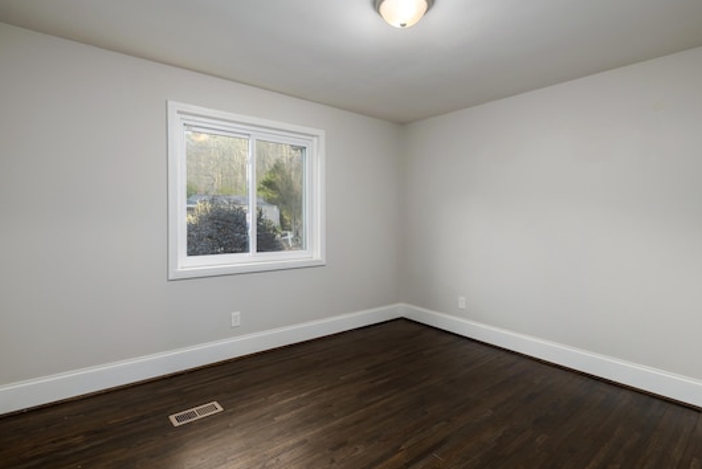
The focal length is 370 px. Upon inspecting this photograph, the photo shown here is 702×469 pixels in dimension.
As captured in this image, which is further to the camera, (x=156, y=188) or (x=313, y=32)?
(x=156, y=188)

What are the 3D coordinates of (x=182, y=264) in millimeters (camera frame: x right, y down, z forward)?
(-1448, 256, 3252)

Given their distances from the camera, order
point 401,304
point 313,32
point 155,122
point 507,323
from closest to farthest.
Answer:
point 313,32 → point 155,122 → point 507,323 → point 401,304

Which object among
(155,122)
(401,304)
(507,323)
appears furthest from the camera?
(401,304)

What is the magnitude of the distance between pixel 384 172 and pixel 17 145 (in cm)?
338

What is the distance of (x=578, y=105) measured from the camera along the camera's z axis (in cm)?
313

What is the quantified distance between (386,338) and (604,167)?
2.63 m

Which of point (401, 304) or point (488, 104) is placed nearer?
point (488, 104)

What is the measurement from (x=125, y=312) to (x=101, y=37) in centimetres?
198

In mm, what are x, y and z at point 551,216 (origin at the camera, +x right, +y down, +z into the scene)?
(1861, -166, 3328)

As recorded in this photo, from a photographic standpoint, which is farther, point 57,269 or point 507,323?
point 507,323

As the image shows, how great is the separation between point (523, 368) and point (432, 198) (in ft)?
6.97

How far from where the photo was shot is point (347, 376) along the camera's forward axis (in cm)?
307

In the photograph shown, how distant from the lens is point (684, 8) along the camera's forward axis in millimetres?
2057

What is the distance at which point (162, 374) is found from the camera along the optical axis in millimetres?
3061

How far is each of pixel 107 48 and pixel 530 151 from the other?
3628mm

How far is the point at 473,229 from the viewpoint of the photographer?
399cm

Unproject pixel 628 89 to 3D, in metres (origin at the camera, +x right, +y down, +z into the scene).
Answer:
(2.21, -1.15, 2.83)

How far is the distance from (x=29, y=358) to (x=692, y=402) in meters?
4.60

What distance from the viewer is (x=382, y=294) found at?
184 inches

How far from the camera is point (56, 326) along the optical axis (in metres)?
2.68

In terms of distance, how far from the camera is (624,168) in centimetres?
286

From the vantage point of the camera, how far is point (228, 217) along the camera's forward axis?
3.55 m
